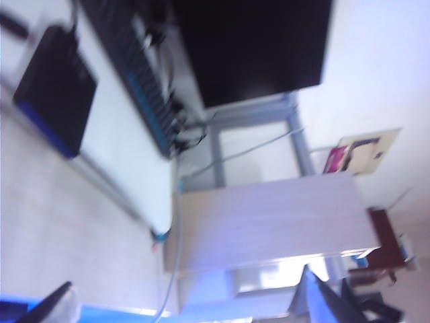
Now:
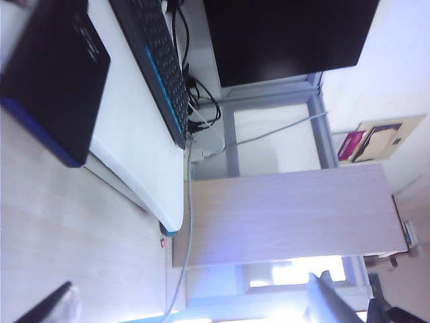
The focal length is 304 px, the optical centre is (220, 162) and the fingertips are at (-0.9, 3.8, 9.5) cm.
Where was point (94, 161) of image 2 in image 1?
[87, 163]
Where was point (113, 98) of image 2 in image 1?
[101, 113]
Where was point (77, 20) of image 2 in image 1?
[70, 53]
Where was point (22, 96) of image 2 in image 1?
[32, 101]
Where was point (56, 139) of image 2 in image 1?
[56, 132]
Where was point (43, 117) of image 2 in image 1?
[47, 116]
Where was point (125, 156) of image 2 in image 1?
[113, 159]
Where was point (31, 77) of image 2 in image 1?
[38, 89]
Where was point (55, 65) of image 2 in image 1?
[54, 84]
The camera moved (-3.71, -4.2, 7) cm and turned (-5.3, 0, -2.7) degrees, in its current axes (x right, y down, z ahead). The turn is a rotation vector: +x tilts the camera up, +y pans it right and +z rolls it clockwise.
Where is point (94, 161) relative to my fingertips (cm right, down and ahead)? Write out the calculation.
In image 1: (87, 163)
Lens distortion: small
Corrected for the turn = (87, 163) rotated by (5.3, 0, 2.7) degrees = (87, 129)
Shift in y = 129 - 161 = -32 px
Pixels from centre = 129 - 162 = -33 px
Depth = (focal length · move down - pixels from centre · move ahead) / shift = (304 · (-4.2) - (-33) · 7) / (-32) = (-1276.8 - (-231)) / (-32) = -1045.8 / (-32) = 32.7 cm
Right of the camera = (x - centre x) · depth / focal length = (94 - 220) · 32.7 / 304 = -13.6 cm
Down from the camera = (y - centre y) · depth / focal length = (161 - 162) · 32.7 / 304 = -0.1 cm
Offset = (right, down, depth) - fingertips = (-13.6, -0.1, 32.7) - (-0.9, 3.8, 9.5) = (-12.7, -3.9, 23.2) cm
Would closing now pinch that exact spot? no
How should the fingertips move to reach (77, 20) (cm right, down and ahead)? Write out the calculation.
In image 1: (70, 53)
Lens distortion: small
Corrected for the turn = (70, 53) rotated by (5.3, 0, 2.7) degrees = (70, 13)
Shift in x = 70 - 77 = -7 px, too small to triangulate
Estimated depth ≈ 23.1 cm
Right of the camera = (x - centre x) · depth / focal length = (77 - 220) · 23.1 / 304 = -10.9 cm
Down from the camera = (y - centre y) · depth / focal length = (20 - 162) · 23.1 / 304 = -10.8 cm
Offset = (right, down, depth) - fingertips = (-10.9, -10.8, 23.1) - (-0.9, 3.8, 9.5) = (-10.0, -14.6, 13.6) cm
Would closing now pinch that exact spot? no
